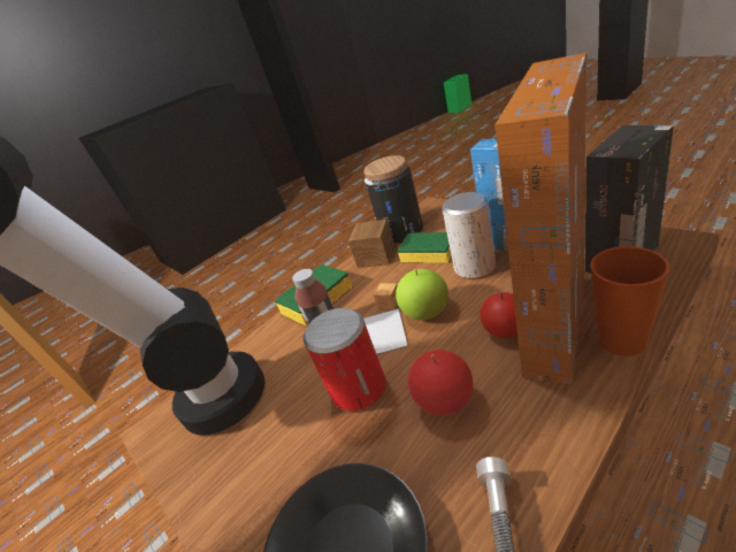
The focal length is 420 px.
Operator: Which is the far one, the jar at (393,196) or the surface at (257,148)?
Robot: surface at (257,148)
Operator: Is the box at (546,212) nearer to the point the photo was taken from than the block at (372,244)? Return a boolean.
Robot: True
Operator: Estimate the camera's range to the surface at (515,439). In mm, please. A rough figure will do.
Robot: 427
Operator: How far is the box at (546,212) from the block at (372,244)? In mm, please. A rough figure will do.
Robot: 415
Operator: Between the can at (345,359) and the jar at (393,196), what's the distance? In mm, please. A rough figure will do.
Robot: 382
